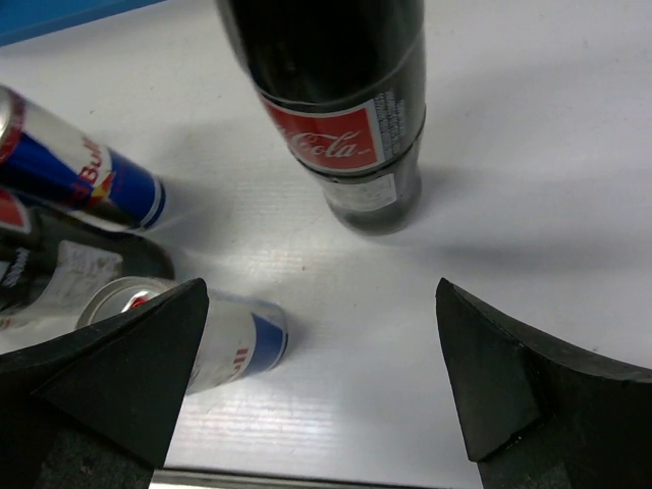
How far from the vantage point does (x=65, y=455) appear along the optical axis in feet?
0.241

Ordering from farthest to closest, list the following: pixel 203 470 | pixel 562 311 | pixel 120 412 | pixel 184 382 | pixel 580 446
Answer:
pixel 203 470 > pixel 562 311 > pixel 184 382 > pixel 120 412 > pixel 580 446

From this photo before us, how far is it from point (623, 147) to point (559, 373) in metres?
0.257

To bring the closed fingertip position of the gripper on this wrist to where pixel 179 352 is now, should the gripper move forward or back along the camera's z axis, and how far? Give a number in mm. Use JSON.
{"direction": "back", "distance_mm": 25}

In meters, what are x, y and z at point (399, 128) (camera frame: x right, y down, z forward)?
(0.024, -0.041, 0.146)

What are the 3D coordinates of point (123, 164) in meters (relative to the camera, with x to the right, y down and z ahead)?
(-0.144, -0.053, 0.271)

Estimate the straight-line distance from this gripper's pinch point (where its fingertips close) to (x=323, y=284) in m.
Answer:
0.131

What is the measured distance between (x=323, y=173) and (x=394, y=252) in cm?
12.0

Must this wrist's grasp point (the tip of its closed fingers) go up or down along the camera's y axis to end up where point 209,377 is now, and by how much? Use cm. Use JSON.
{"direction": "down", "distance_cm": 4.1}

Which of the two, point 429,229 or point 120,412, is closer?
point 120,412

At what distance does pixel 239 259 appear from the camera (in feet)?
0.971

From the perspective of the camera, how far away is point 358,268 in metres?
0.277

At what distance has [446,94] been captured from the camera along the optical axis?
0.954ft

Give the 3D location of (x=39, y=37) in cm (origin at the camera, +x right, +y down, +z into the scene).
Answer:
(-28.8, -20.0, 38.6)

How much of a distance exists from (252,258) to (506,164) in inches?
7.51

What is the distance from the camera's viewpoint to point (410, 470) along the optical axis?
0.245m

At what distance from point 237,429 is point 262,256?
0.120 meters

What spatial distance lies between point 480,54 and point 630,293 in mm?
192

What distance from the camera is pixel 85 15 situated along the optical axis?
1.218ft

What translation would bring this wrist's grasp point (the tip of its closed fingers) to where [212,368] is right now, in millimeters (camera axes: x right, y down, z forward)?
(-48, 36, 25)

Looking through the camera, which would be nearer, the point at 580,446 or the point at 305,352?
the point at 580,446

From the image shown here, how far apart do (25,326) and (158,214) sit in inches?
5.66

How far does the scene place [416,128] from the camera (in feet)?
0.523

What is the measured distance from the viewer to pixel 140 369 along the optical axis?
0.099 metres

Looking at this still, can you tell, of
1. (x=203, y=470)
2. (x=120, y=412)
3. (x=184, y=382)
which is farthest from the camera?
(x=203, y=470)

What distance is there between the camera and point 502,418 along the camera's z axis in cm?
9.0

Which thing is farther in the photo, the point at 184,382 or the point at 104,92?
the point at 104,92
